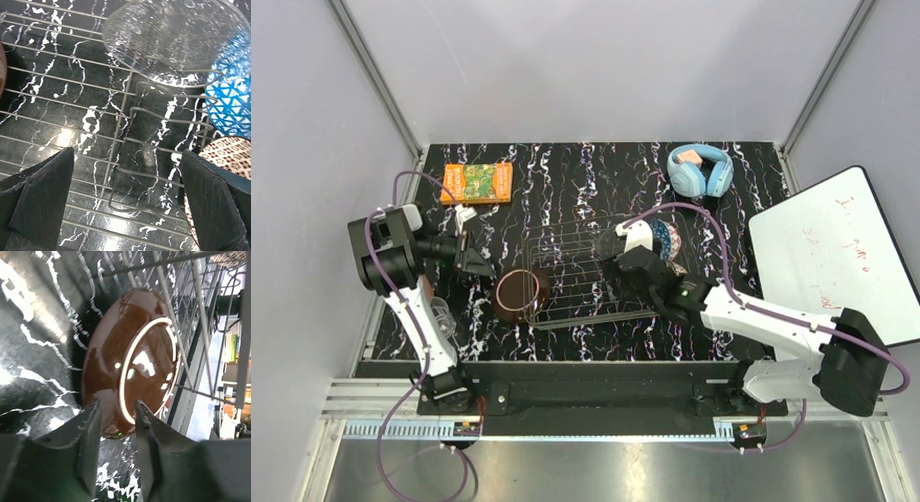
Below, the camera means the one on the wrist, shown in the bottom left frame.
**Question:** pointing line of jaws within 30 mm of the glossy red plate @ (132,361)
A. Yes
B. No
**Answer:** A

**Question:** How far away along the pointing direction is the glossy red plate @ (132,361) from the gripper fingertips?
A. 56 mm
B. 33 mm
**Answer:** B

